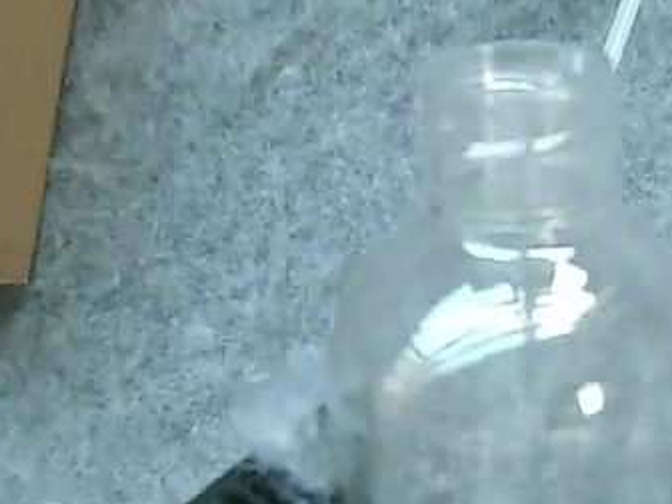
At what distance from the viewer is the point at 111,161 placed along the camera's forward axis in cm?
18.9

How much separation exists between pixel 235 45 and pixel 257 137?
0.018 metres

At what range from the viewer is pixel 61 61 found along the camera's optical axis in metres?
0.186

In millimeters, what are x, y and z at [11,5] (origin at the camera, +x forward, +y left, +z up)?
(167, 56, 43)

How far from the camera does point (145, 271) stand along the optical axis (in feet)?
0.613

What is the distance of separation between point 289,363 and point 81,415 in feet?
0.149

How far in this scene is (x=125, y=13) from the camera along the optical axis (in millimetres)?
188

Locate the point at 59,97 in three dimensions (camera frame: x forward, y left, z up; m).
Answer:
(0.192, 0.056, 0.031)

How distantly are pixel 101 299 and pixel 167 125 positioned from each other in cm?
3.8

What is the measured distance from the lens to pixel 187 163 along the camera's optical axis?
185 mm

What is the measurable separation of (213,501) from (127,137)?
0.339 feet

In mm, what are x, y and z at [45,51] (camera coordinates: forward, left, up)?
(180, 55, 38)

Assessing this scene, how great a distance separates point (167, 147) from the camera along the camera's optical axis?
0.186 metres

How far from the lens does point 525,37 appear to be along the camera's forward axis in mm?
168

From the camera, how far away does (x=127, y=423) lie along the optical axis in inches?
7.38

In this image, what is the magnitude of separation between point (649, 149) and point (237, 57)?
8.1 cm

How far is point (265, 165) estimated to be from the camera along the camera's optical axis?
0.181 meters
